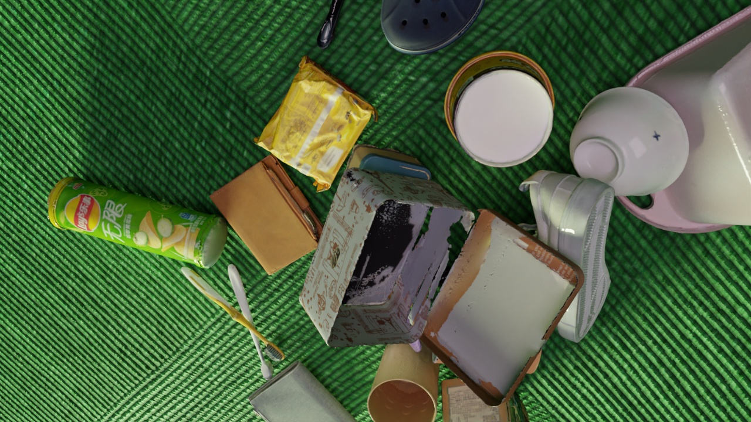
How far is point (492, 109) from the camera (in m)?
0.498
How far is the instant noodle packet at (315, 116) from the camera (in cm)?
63.2
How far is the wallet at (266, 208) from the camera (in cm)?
68.8
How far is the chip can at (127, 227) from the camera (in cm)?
70.1
